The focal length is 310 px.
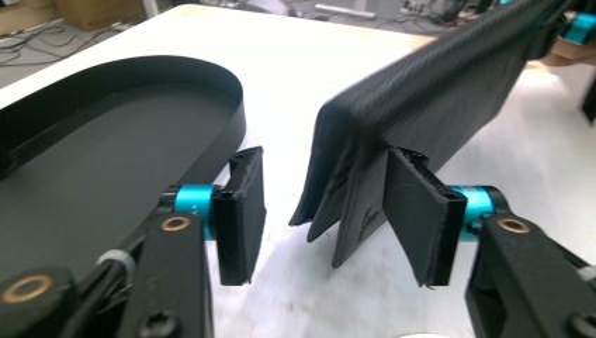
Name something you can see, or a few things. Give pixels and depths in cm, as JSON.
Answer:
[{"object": "wallet", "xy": [420, 106], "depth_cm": 11.3}]

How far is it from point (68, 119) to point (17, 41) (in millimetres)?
2334

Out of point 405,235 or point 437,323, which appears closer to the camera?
point 405,235

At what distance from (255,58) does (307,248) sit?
261 millimetres

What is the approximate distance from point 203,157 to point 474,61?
15.1cm

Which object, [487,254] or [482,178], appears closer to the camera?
[487,254]

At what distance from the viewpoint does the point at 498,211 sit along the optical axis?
7.6 cm

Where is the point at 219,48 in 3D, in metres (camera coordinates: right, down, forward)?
(-0.096, -0.148, 0.378)

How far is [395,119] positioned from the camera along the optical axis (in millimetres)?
102

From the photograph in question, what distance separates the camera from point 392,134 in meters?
0.108

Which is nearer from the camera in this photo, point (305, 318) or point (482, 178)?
point (305, 318)

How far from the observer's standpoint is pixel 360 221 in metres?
0.142

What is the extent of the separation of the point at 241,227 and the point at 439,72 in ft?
0.308

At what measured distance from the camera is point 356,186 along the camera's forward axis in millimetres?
108

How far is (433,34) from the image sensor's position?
2.229 metres

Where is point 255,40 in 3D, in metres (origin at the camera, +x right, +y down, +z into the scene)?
(-0.055, -0.168, 0.402)

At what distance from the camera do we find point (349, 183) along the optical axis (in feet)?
0.357

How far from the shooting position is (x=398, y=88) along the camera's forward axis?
0.101 metres
